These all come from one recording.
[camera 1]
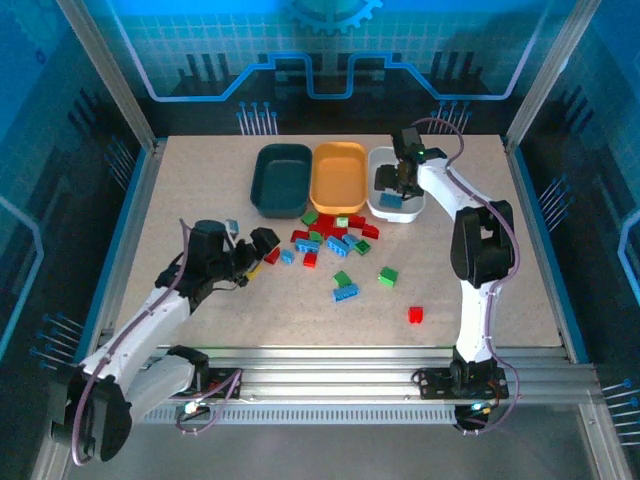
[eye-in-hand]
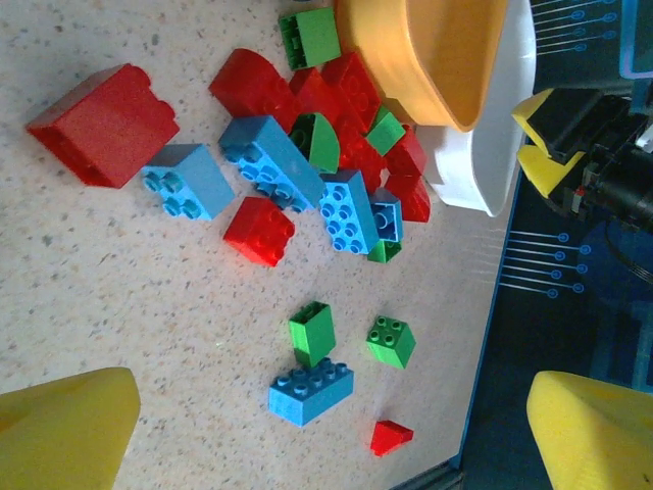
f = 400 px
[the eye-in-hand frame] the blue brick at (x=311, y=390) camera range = 28 centimeters
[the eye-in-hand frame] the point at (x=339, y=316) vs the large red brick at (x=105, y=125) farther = The point at (x=339, y=316)
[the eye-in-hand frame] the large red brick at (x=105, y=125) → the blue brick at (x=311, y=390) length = 21 centimeters
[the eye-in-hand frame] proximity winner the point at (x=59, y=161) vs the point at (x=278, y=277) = The point at (x=59, y=161)
